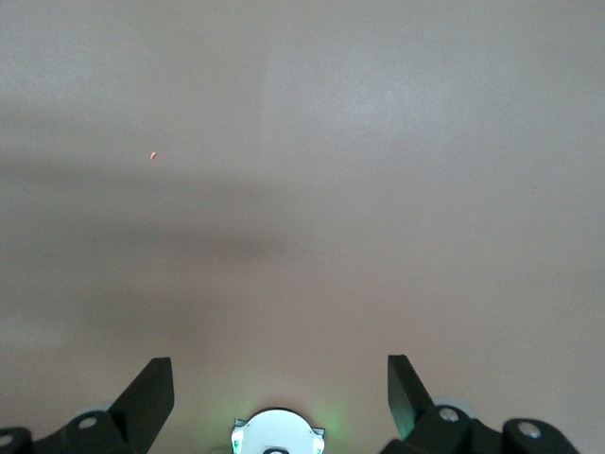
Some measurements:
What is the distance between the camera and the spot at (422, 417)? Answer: Approximately 4.3 in
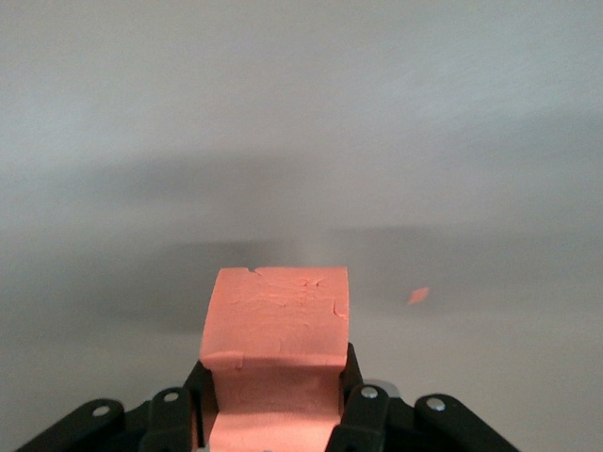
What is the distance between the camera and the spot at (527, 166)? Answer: Approximately 10.3 in
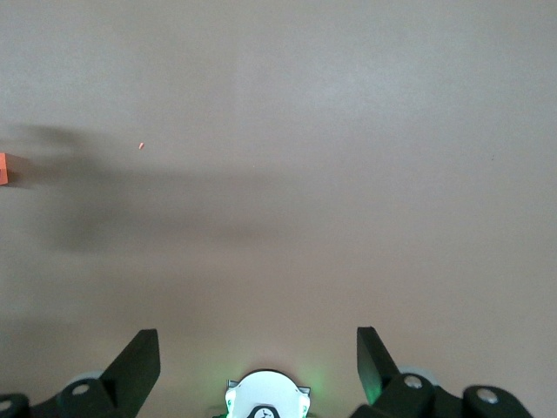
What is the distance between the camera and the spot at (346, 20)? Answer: Approximately 22.0 in
